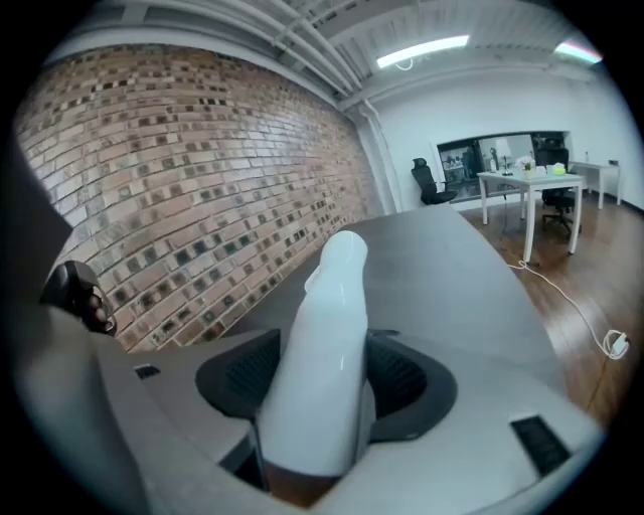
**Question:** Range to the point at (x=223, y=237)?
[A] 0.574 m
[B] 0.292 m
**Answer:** A

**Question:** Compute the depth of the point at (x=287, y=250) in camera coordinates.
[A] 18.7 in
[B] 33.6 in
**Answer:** B

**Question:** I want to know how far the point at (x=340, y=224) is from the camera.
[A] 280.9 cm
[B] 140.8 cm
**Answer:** B

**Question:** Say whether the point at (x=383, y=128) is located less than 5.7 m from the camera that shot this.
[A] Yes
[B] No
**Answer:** A

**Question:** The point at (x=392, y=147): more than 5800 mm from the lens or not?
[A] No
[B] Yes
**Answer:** A

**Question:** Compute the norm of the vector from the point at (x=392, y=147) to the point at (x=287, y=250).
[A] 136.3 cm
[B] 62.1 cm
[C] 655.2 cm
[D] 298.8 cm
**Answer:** D

